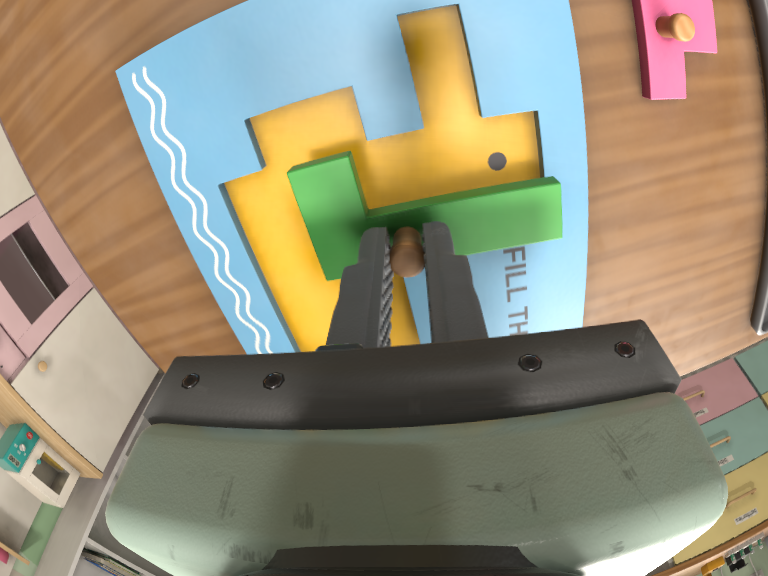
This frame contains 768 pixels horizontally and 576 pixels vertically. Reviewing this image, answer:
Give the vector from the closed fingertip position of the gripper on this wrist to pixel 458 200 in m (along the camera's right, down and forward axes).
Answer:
(0.021, -0.018, -0.008)

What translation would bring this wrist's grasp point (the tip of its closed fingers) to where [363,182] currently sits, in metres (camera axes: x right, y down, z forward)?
(-0.020, -0.037, 0.034)

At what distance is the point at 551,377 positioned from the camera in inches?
2.56

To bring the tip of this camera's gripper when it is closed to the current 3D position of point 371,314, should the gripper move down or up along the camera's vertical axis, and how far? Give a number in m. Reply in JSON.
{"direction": "down", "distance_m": 0.025}

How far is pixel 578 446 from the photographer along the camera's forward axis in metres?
0.05

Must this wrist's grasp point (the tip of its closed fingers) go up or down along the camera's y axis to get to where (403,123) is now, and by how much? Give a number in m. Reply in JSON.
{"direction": "up", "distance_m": 0.059}

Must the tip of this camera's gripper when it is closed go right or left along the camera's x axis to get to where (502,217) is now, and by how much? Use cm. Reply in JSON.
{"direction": "right", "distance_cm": 4.0}

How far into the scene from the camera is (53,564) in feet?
2.40

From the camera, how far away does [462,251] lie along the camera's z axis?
0.17 meters

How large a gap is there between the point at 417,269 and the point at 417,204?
0.03 meters

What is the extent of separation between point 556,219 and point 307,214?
4.25 inches

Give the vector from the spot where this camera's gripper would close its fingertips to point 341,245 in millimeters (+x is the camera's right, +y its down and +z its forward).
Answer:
(-28, -1, 7)

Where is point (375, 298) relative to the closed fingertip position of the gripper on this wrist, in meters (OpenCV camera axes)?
(-0.012, 0.021, -0.046)

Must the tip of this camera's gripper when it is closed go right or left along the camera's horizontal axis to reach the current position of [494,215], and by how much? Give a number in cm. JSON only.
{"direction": "right", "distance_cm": 3.7}

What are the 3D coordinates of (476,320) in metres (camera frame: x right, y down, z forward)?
(0.024, 0.009, 0.101)

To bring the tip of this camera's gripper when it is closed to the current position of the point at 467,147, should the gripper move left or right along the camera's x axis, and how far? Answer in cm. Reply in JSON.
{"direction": "right", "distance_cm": 3.2}

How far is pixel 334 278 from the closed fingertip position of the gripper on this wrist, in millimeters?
39

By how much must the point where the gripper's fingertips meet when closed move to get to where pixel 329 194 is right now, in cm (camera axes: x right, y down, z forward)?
(-3.2, -2.1, -0.7)

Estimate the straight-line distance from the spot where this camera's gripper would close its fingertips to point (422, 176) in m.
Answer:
0.05

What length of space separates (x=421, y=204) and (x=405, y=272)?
0.03 meters
